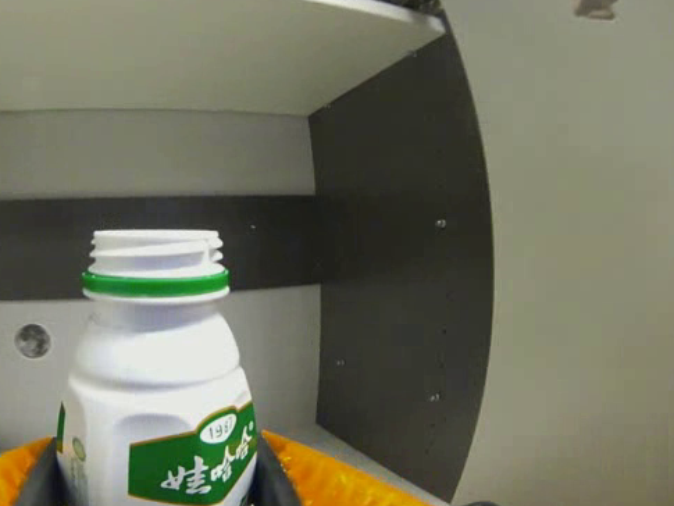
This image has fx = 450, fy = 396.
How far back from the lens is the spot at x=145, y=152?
Approximately 16.1 inches.
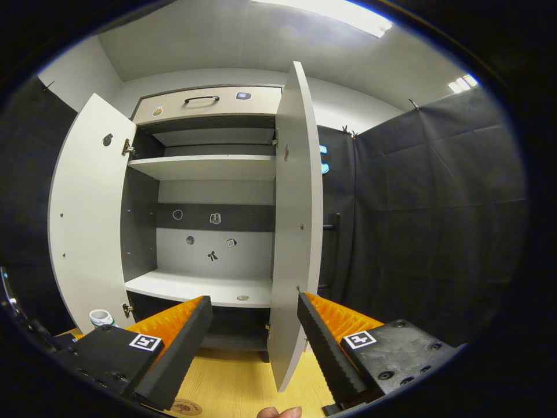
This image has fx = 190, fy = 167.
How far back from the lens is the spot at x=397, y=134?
Approximately 35.8 inches.
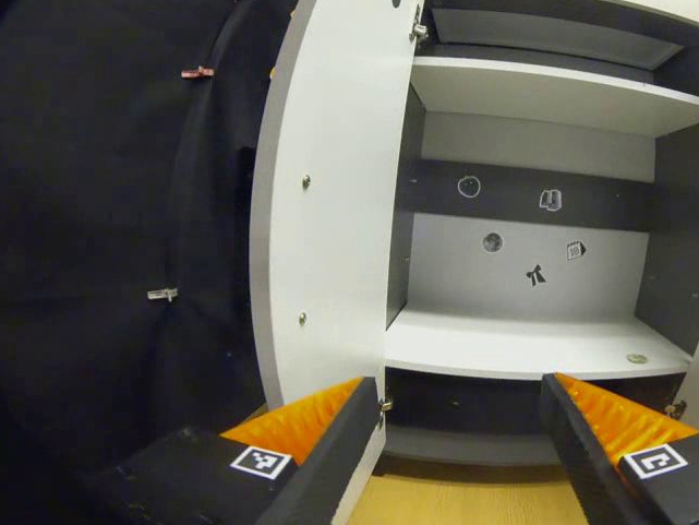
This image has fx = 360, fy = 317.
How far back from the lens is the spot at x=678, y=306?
Approximately 14.7 inches.
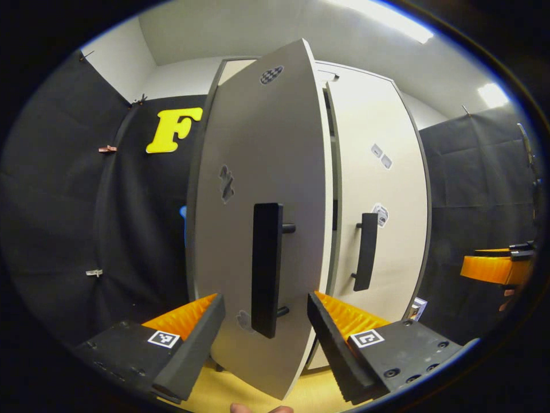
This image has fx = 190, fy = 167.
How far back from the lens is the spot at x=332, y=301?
Approximately 4.7 inches.
